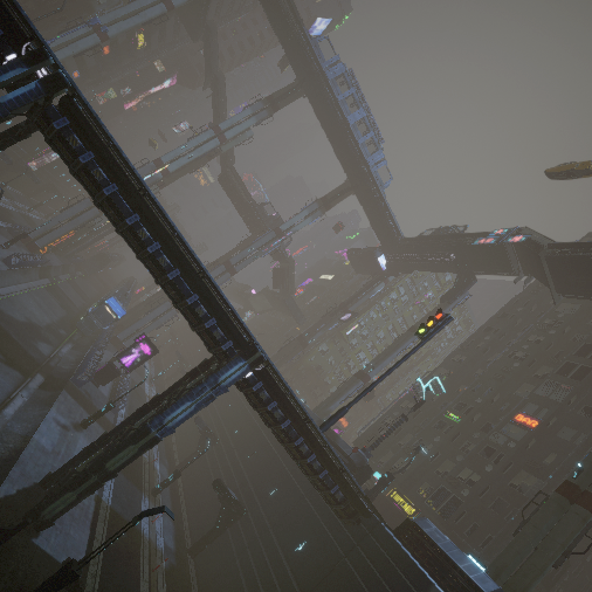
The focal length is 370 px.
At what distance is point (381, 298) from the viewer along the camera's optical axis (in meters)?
75.8

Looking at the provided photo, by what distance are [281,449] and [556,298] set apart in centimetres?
2920

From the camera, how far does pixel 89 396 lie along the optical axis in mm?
30999

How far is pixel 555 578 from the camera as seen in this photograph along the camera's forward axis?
27.2 metres

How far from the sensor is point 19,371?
2636 centimetres

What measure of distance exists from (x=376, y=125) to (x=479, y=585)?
55171 mm

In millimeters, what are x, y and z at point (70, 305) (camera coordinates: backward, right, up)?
(-50119, -29359, -1550)

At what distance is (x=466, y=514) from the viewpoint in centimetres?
2931

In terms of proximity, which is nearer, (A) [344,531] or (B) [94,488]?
(B) [94,488]

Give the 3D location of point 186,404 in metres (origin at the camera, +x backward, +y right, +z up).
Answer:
(-17.23, -5.04, -5.09)

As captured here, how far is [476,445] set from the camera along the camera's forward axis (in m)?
32.8

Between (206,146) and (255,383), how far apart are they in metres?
42.4

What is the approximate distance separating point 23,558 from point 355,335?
6375 cm

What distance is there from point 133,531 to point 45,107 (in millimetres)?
22658

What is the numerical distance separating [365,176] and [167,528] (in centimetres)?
4813

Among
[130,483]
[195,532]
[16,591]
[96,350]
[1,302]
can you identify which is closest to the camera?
[16,591]

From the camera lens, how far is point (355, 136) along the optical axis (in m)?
53.1

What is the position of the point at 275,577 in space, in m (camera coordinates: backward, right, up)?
(-21.68, -1.22, -17.20)

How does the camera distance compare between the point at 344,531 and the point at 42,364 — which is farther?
the point at 42,364

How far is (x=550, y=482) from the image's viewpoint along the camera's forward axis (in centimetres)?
2836

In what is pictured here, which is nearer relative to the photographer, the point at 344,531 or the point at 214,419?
the point at 344,531

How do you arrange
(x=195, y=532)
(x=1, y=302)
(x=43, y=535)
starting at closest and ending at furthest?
(x=43, y=535) < (x=195, y=532) < (x=1, y=302)

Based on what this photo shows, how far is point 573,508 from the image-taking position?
19964mm
